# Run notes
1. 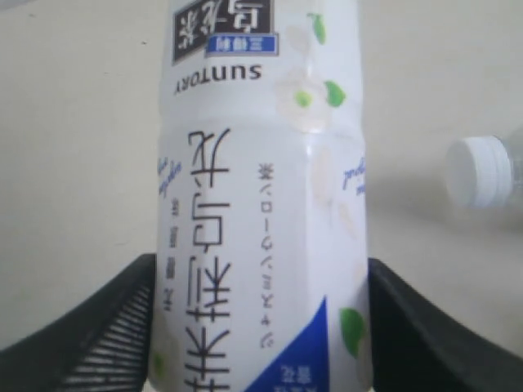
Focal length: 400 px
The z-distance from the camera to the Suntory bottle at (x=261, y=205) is 0.096 metres.
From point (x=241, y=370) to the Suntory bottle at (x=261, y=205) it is 0.037 metres.
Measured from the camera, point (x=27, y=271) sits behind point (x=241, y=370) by 0.169 metres.
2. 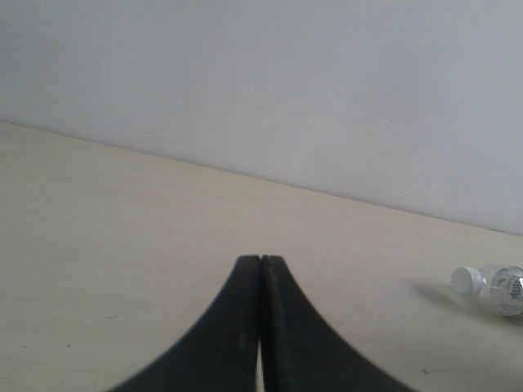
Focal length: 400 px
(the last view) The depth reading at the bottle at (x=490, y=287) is 0.559 metres.
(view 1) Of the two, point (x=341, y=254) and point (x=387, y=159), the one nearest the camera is point (x=341, y=254).
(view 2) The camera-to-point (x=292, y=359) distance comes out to 0.067 metres.
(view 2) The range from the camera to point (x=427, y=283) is 0.584 metres.
